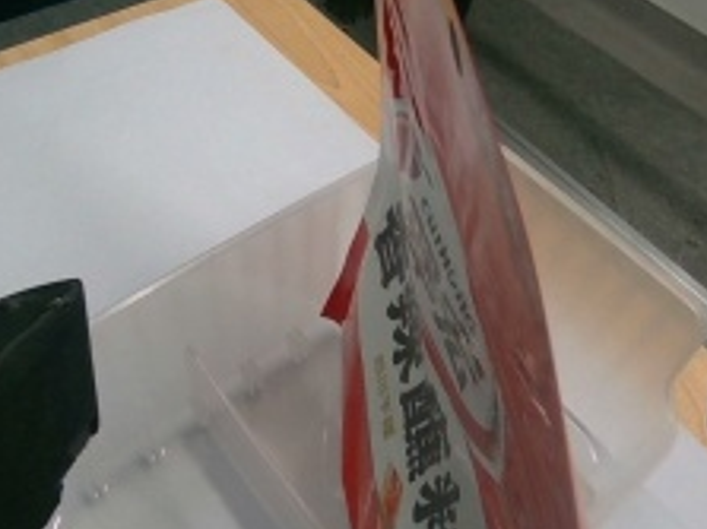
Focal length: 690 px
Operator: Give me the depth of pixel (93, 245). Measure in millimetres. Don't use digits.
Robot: Three hundred forty-four millimetres.
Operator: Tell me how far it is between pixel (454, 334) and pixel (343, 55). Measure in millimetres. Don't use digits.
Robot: Three hundred seventy-five millimetres.
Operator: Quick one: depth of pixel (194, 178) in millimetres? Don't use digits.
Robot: Three hundred seventy-eight millimetres.
